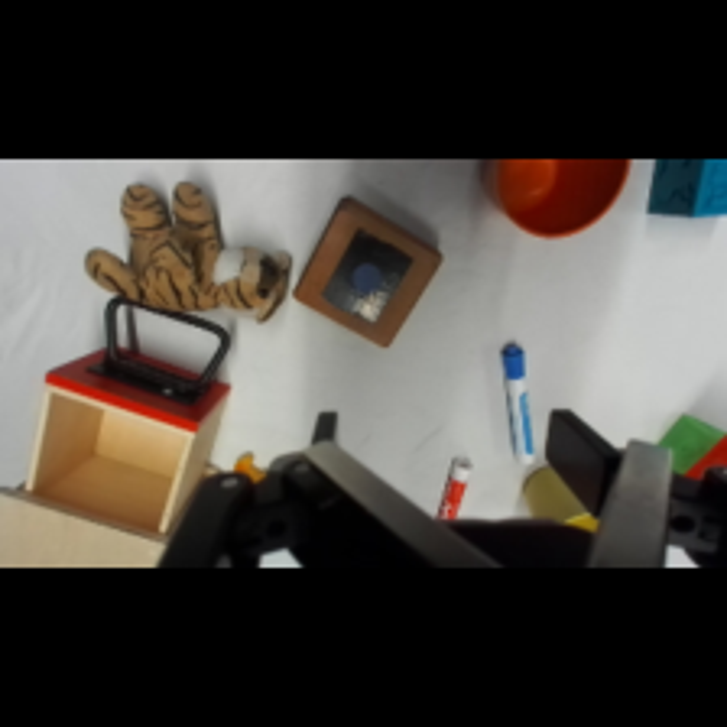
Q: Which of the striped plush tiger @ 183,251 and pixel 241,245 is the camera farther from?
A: Measured from the camera, the farther of the striped plush tiger @ 183,251 and pixel 241,245 is pixel 241,245.
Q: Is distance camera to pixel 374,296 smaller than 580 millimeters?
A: Yes
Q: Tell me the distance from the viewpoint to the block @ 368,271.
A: Measured from the camera, the block @ 368,271 is 305 millimeters away.
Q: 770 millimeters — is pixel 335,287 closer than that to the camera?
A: Yes
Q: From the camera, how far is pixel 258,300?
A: Pixel 258,300 appears at a camera distance of 305 millimeters.
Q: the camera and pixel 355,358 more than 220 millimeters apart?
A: Yes
